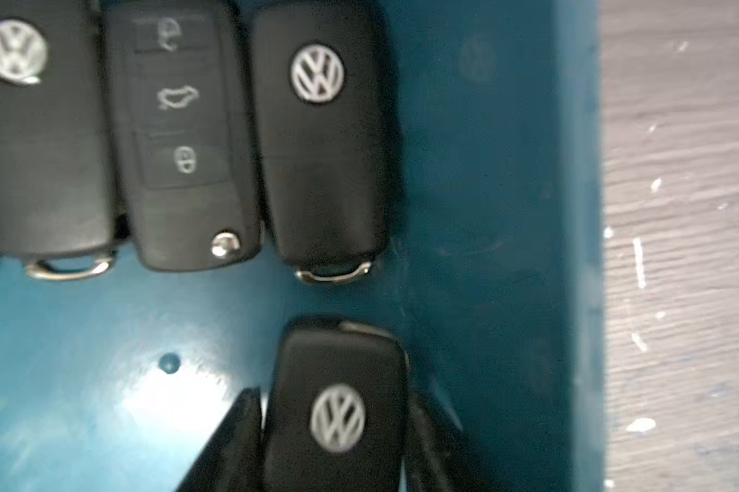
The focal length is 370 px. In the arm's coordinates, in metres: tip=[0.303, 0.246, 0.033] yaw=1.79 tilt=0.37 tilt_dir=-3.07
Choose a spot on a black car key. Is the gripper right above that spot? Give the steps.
Black car key: at (170, 31)
Where the gripper would land: (344, 405)
Error right in the image ~ -0.037 m
Error up in the image ~ 0.083 m
Image right, in the arm's axes = (cos(yaw), sin(yaw)) = (cos(1.79), sin(1.79)) = (-0.217, 0.976)
Image up, in the arm's axes = (-sin(yaw), cos(yaw)) = (-0.976, -0.217)
Move = error right * image right + error up * image up = -0.037 * (-0.217, 0.976) + 0.083 * (-0.976, -0.217) = (-0.073, -0.054) m
Goal = tip + move = (0.303, 0.246) + (-0.073, -0.054) = (0.230, 0.192) m
Distance to move = sqrt((-0.073)**2 + (-0.054)**2) = 0.091 m
Lined up (within 0.02 m)? 0.091 >= 0.02, so no
